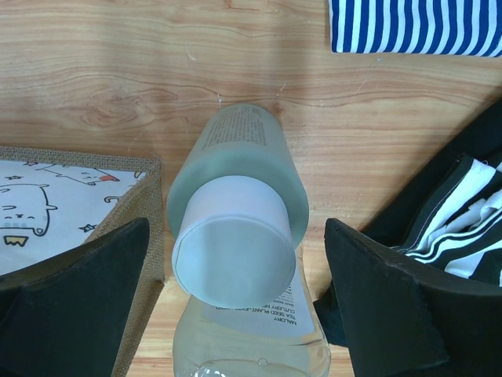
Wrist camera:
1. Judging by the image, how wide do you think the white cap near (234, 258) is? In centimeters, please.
4cm.
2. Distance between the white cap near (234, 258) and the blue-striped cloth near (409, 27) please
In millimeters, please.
193mm.
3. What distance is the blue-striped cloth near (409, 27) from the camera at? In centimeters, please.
20cm.
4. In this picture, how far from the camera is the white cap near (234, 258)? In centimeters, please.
11cm.
